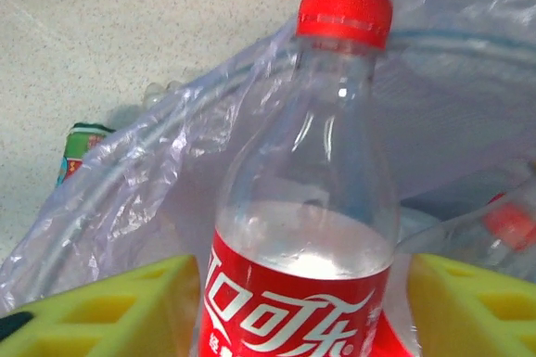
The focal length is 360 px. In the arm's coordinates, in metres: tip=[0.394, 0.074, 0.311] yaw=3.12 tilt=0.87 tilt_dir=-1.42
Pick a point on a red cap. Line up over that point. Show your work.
Red cap: at (337, 9)
Going straight down, the gripper lands at: (309, 274)
Offset right in the image ≈ 0.013 m
Offset up in the image ≈ 0.075 m
Image right, in the arm's axes = (cos(yaw), sin(yaw)) = (cos(3.12), sin(3.12)) = (-1.000, 0.022)
Image up, in the arm's axes = (-sin(yaw), cos(yaw)) = (-0.022, -1.000)
Move = offset right × image right + offset up × image up = 0.013 × (-1.000, 0.022) + 0.075 × (-0.022, -1.000) = (-0.015, -0.075) m
New position = tip + move = (0.394, 0.074) + (-0.015, -0.075) = (0.379, -0.001) m
Distance to move = √((-0.015)² + (-0.075)²) = 0.076 m
Lined up already (within 0.02 m)? 0.076 ≥ 0.02, so no
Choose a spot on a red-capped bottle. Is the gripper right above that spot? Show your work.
Red-capped bottle: at (306, 236)
Going straight down, the gripper lands at: (309, 274)
Offset right in the image ≈ 0.000 m
Offset up in the image ≈ 0.011 m
Image right, in the arm's axes = (cos(yaw), sin(yaw)) = (cos(3.12), sin(3.12)) = (-1.000, 0.022)
Image up, in the arm's axes = (-sin(yaw), cos(yaw)) = (-0.022, -1.000)
Move = offset right × image right + offset up × image up = 0.000 × (-1.000, 0.022) + 0.011 × (-0.022, -1.000) = (0.000, -0.011) m
New position = tip + move = (0.394, 0.074) + (0.000, -0.011) = (0.394, 0.063) m
Distance to move = √(0.000² + (-0.011)²) = 0.011 m
Lined up (within 0.02 m)? 0.011 < 0.02, so yes
